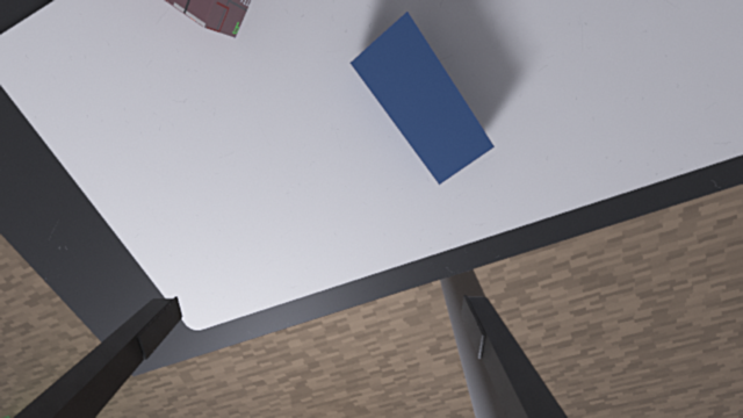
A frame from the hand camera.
Query: In the tool frame, where vertically is the block at (422,100) compared with the gripper's line of pointing? Roughly is fine.
Result: up: 7 cm
Query: Say whether point (545,26) is left of the gripper. Answer yes or no.
Result: no
Query: Do you know how far the fingertips are from point (127,53)? Roughly is fine.
Result: ~28 cm
Query: How far laterally do the gripper fingers have to travel to be aligned with the block at (422,100)? Roughly is fine.
Result: right: 5 cm
Query: left or right of the gripper, point (415,74)?
Result: right
Query: Which way, up or down in the wrist camera picture, should the jaws move so they point straight at point (415,74)?
Result: up
